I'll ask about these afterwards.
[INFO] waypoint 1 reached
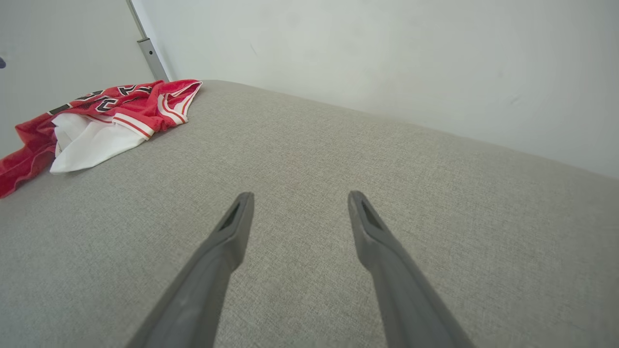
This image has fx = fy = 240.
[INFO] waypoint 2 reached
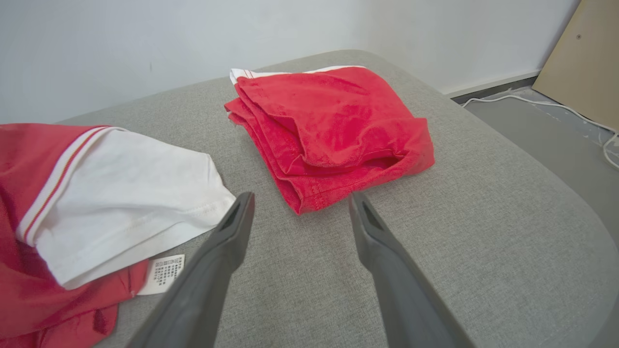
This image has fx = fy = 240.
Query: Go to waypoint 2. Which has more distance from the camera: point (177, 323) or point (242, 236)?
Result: point (242, 236)
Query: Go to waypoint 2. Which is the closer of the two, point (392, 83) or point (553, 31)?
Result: point (392, 83)
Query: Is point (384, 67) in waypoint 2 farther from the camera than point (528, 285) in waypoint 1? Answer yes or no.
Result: yes
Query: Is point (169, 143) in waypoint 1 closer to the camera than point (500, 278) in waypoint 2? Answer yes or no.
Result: no
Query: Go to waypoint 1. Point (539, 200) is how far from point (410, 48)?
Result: roughly 11.8 inches
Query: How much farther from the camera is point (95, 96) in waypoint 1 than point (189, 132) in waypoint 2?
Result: 2.6 inches
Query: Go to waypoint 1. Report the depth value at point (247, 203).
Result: roughly 3.7 inches
